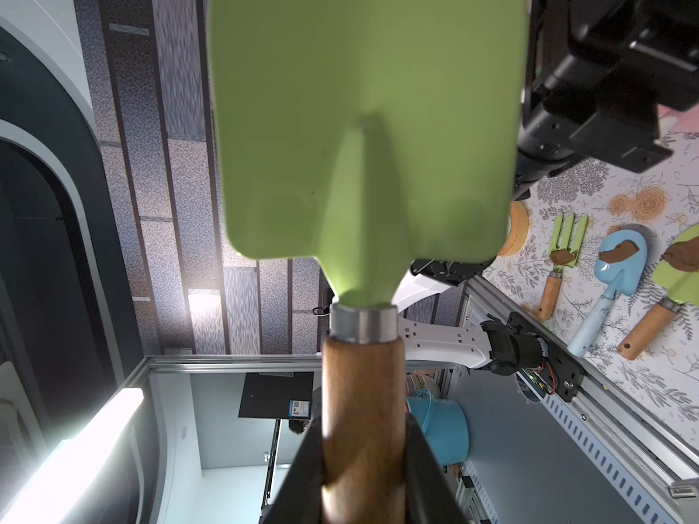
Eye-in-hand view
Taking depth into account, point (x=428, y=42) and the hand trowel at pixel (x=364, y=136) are 23 mm apart.
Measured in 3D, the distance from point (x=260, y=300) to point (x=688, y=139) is 840 mm.
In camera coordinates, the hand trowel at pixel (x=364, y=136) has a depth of 69 mm.
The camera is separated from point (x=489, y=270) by 759 mm.
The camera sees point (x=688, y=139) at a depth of 350 mm.
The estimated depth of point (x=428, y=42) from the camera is 65 mm.
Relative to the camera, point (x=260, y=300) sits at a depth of 805 mm.
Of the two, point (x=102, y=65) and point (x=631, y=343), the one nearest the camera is point (x=631, y=343).
